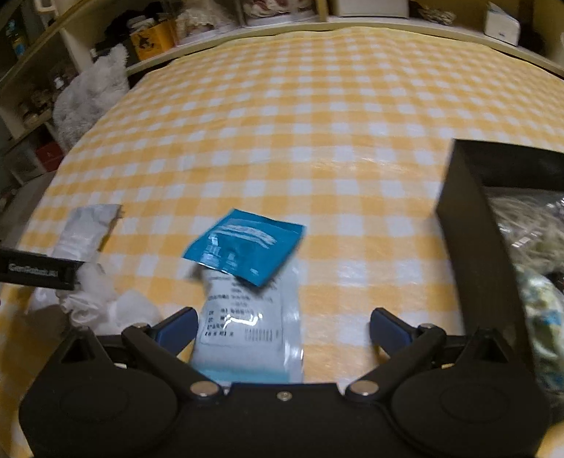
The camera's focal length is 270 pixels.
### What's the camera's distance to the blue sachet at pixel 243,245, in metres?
Around 0.173 metres.

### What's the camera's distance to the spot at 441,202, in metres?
Around 0.180 metres.

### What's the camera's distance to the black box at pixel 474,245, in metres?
Around 0.129 metres.

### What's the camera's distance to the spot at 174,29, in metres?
Around 0.540 metres.

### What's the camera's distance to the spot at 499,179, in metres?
Around 0.159 metres.

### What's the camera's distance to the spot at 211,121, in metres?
Around 0.296 metres.

